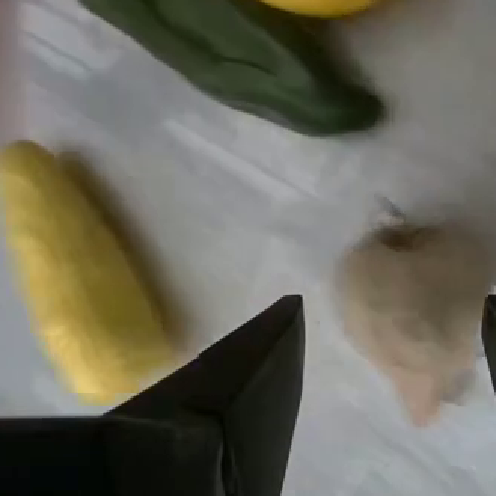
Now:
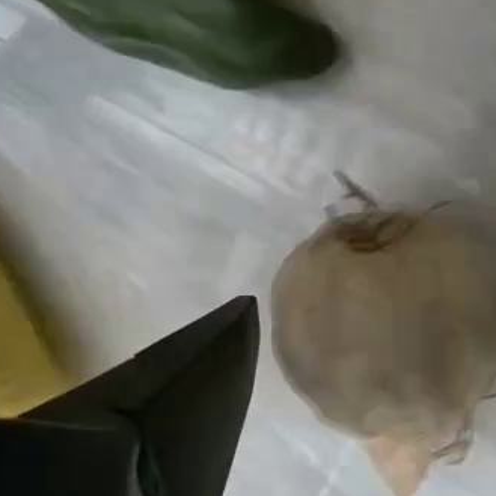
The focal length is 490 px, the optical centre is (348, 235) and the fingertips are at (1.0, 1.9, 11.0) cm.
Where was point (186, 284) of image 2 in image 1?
[267, 272]
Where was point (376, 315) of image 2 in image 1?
[407, 292]
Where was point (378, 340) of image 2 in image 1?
[407, 311]
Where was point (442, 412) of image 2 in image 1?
[450, 353]
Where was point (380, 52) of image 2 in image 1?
[414, 111]
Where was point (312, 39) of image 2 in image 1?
[369, 107]
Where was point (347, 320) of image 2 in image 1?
[387, 297]
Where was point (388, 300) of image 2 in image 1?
[416, 283]
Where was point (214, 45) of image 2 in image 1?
[299, 106]
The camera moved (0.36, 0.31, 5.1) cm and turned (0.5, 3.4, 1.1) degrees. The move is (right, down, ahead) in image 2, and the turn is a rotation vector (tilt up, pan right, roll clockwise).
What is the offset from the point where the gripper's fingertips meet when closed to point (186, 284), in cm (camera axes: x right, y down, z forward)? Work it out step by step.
Same point in image 1: (267, 272)
Lens distortion: small
Without the rotation = (267, 272) rotated by (-0.5, -3.4, -1.1) degrees = (238, 279)
Parallax in x = 238 - 186 = 52 px
Pixels from centre = 238 - 348 = -110 px
Depth = (focal length * move right - pixels from centre * move ahead) / parallax = (490 * 0.36 - (-110) * 5.1) / 52 = (176.4 - (-561)) / 52 = 737.4 / 52 = 14.2 cm
Right of the camera = (x - centre x) * depth / focal length = (186 - 348) * 14.2 / 490 = -4.7 cm
Down from the camera = (y - centre y) * depth / focal length = (284 - 235) * 14.2 / 490 = 1.4 cm
From the fingertips = (right, down, depth) - fingertips = (-4.7, 1.4, 14.2) - (1.0, 1.9, 11.0) = (-5.7, -0.5, 3.2) cm
Is that point where the fingertips would close? no
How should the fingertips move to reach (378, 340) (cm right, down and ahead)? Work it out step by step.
Same point in image 1: (407, 311)
Lens distortion: small
Without the rotation = (407, 311) rotated by (-0.5, -3.4, -1.1) degrees = (379, 314)
Parallax in y = 314 - 340 = -26 px
Pixels from centre = 314 - 235 = 79 px
Depth = (focal length * move down - pixels from centre * move ahead) / parallax = (490 * 0.31 - 79 * 5.1) / (-26) = (151.9 - 402.9) / (-26) = -251 / (-26) = 9.7 cm
Right of the camera = (x - centre x) * depth / focal length = (378 - 348) * 9.7 / 490 = 0.6 cm
Down from the camera = (y - centre y) * depth / focal length = (340 - 235) * 9.7 / 490 = 2.1 cm
From the fingertips = (right, down, depth) - fingertips = (0.6, 2.1, 9.7) - (1.0, 1.9, 11.0) = (-0.4, 0.2, -1.3) cm
Is that point where the fingertips would close? yes
